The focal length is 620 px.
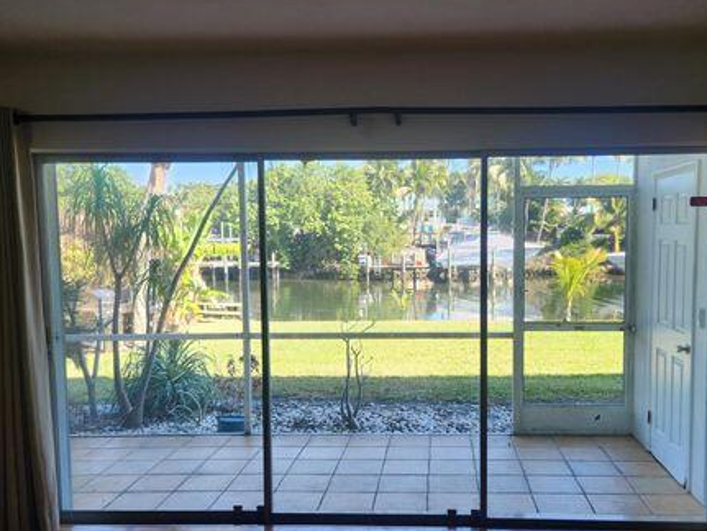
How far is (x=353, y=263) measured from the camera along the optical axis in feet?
12.6

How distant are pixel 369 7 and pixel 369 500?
2.56 m

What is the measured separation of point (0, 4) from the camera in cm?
262

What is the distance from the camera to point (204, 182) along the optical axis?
3646 millimetres

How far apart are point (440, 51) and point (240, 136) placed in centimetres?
108

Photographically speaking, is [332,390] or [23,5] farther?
[332,390]

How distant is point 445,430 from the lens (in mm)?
4438

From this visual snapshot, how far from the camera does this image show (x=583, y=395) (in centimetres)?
465

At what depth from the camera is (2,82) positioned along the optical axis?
3.35 m

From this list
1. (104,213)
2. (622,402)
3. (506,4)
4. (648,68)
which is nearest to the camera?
(506,4)

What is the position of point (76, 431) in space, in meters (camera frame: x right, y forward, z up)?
(-1.62, 3.78, -0.98)

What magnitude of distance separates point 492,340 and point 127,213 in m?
2.42

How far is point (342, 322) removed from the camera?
3.97 metres

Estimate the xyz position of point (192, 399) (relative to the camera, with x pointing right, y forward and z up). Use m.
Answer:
(-0.98, 3.89, -0.83)

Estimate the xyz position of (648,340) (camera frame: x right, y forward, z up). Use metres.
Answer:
(2.12, 4.24, -0.53)

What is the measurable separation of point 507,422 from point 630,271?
4.99 feet

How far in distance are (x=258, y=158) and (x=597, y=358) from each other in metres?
3.00

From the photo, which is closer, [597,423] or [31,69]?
[31,69]

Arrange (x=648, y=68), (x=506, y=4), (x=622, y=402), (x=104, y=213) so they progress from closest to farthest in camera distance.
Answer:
(x=506, y=4)
(x=648, y=68)
(x=104, y=213)
(x=622, y=402)

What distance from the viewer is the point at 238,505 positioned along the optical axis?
3402 mm

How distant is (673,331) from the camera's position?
148 inches

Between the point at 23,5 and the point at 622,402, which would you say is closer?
the point at 23,5

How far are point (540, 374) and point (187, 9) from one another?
3.50m
